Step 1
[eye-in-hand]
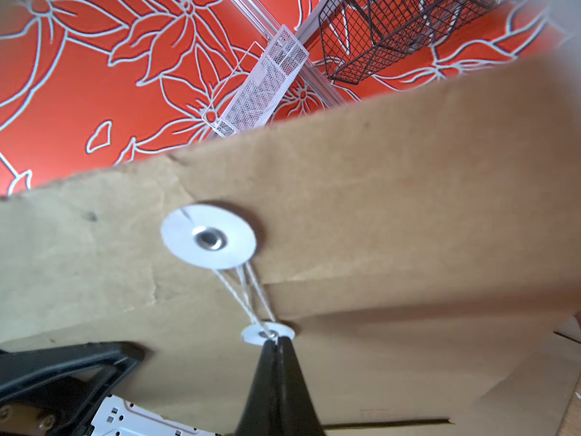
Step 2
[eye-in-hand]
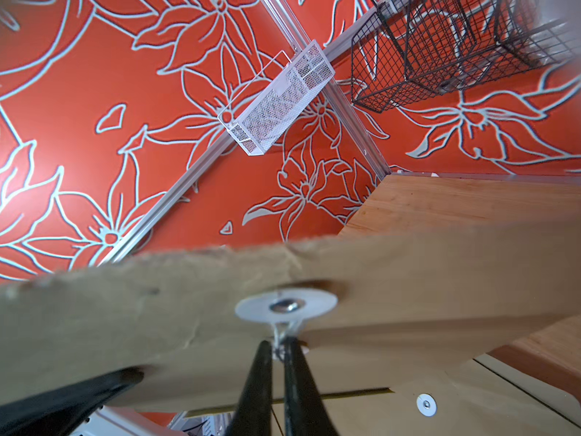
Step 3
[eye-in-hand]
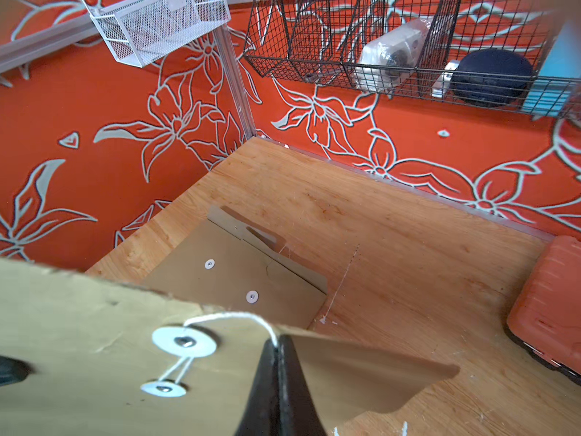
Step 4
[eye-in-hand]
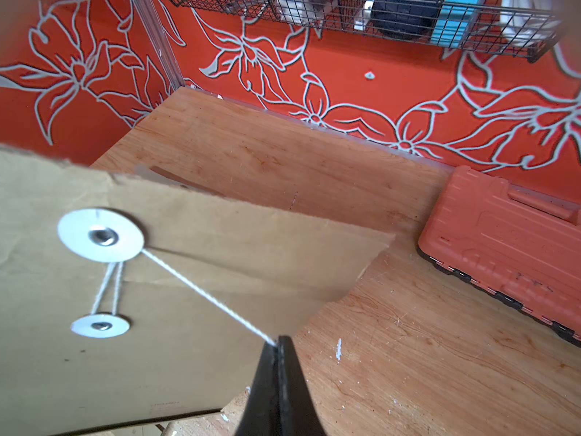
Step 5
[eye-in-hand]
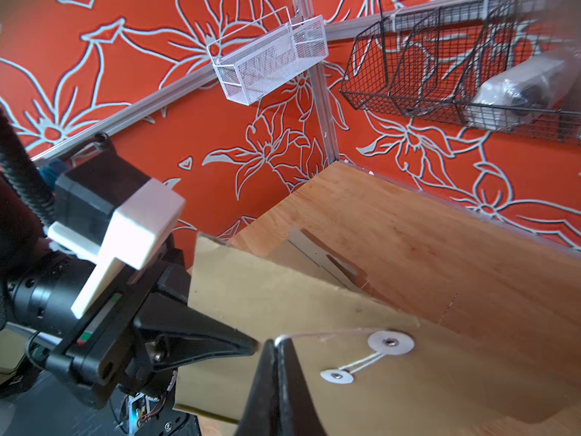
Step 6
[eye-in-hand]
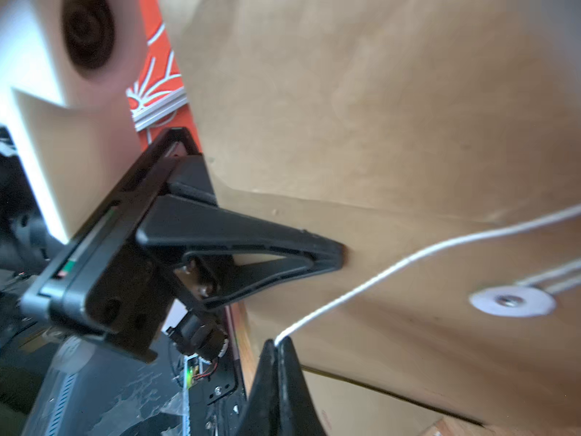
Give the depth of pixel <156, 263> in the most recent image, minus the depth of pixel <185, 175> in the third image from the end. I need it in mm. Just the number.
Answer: -490
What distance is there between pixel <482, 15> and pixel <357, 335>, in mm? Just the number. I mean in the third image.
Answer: 512
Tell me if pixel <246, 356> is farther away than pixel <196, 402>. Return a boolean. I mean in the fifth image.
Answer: False
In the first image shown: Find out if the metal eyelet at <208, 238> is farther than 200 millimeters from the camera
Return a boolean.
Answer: False
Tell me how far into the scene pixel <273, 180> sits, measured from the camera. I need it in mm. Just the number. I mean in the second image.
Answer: 717
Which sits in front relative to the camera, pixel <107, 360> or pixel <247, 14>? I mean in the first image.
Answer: pixel <107, 360>
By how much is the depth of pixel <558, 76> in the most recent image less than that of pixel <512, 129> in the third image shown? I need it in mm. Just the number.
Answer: 409
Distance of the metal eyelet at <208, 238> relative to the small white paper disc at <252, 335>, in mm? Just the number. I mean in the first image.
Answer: 66
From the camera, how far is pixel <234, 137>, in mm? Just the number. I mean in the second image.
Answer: 617
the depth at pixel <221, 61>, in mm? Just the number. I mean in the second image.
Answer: 605
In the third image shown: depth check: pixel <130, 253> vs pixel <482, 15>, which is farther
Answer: pixel <130, 253>
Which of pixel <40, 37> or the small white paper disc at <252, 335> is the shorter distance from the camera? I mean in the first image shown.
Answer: small white paper disc at <252, 335>
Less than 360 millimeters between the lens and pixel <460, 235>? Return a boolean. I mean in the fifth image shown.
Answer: False
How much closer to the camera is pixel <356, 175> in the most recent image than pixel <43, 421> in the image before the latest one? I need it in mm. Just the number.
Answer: 474
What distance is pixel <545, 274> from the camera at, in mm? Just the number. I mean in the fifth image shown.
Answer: 469
